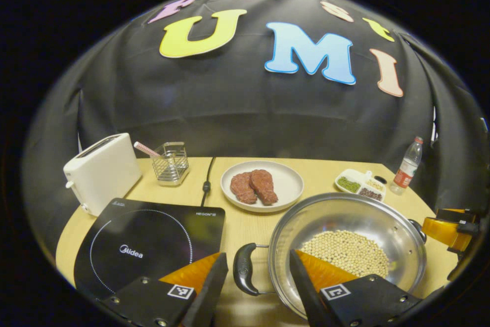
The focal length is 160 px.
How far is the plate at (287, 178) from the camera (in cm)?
43.6
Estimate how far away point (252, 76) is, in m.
0.45
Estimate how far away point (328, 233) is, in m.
0.27
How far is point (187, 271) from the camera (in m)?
0.10
